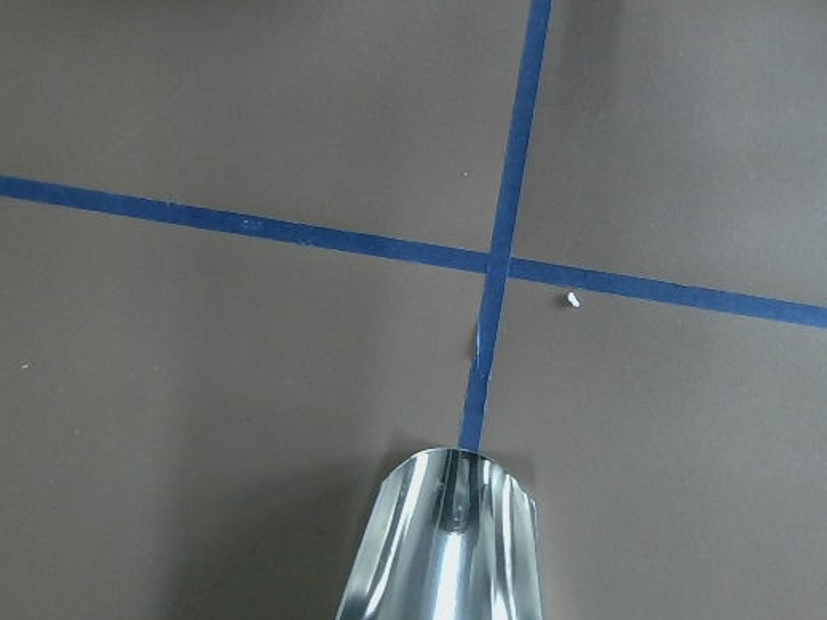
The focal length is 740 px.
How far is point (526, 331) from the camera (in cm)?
35.4
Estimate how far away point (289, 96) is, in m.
0.358
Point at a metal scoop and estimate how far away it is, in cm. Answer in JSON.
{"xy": [447, 553], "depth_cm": 33.1}
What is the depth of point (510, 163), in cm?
35.8
